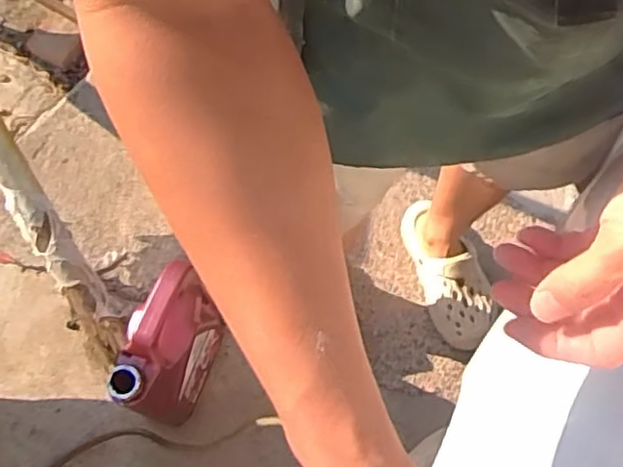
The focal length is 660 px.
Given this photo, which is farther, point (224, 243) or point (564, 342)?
point (564, 342)

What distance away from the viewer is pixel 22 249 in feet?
4.093

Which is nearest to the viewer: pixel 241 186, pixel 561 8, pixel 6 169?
pixel 241 186

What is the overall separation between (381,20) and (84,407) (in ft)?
3.109

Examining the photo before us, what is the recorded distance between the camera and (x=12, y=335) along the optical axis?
1.214 meters

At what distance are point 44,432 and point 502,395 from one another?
0.786 metres

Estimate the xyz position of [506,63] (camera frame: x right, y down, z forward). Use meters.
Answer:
(0.134, -0.117, 0.454)

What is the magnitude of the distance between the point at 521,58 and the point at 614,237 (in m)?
0.199

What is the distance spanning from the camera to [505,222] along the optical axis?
1260mm

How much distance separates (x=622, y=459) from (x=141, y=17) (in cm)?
34.2

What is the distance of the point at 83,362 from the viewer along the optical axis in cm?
118.7

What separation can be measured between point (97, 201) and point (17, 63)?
467 millimetres

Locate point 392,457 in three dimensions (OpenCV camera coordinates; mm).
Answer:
(36, 100, 294)

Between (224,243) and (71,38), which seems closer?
(224,243)

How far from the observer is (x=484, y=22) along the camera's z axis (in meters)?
0.428

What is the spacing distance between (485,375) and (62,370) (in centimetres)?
76.6

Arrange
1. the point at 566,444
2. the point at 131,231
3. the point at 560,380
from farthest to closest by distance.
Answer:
the point at 131,231 > the point at 560,380 > the point at 566,444

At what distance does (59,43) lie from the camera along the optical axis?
147.1cm

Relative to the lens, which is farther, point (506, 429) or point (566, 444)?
point (506, 429)

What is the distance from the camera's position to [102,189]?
4.210 ft

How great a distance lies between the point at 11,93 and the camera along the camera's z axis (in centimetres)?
143.2

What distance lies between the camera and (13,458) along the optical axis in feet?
3.634

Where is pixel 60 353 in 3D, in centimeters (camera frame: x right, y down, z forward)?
(-45.9, 21.9, 119.9)
